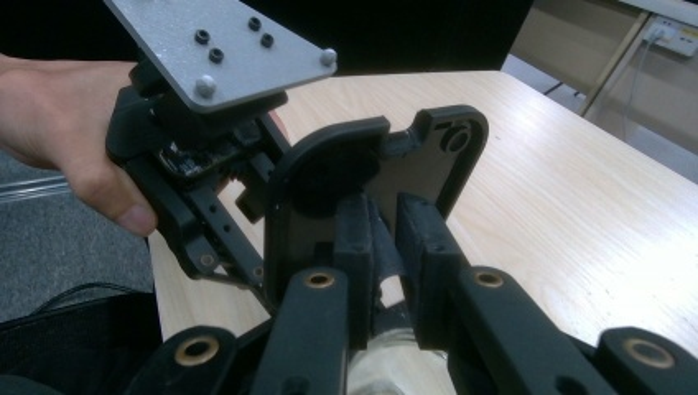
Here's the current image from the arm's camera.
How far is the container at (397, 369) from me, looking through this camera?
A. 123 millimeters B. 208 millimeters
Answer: B. 208 millimeters
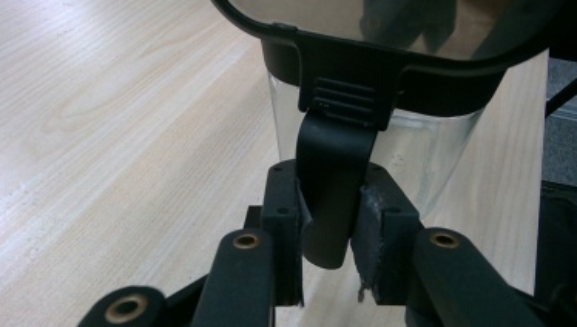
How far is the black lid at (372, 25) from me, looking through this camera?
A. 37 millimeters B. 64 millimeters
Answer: B. 64 millimeters
